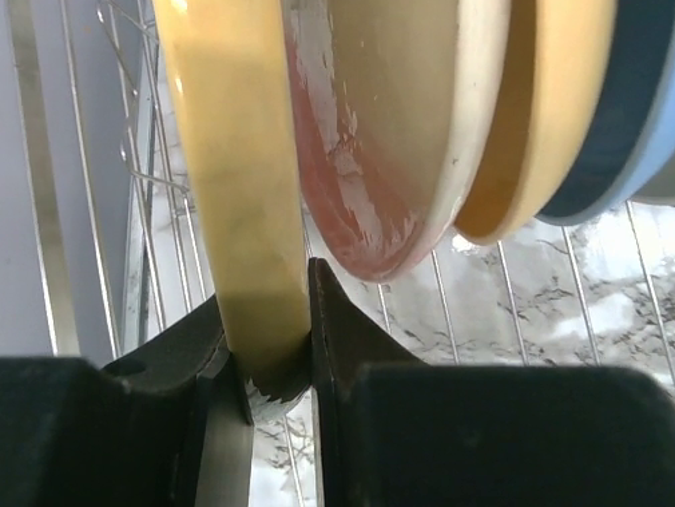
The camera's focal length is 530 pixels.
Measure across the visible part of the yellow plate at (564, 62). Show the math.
Physical size ≈ 2.0 cm
Opposite edges: (507, 52), (604, 69)
Size in the image = √((604 - 507)² + (69 - 52)²) = 98 px
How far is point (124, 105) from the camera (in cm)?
31.2
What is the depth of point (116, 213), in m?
0.317
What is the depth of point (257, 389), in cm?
10.1
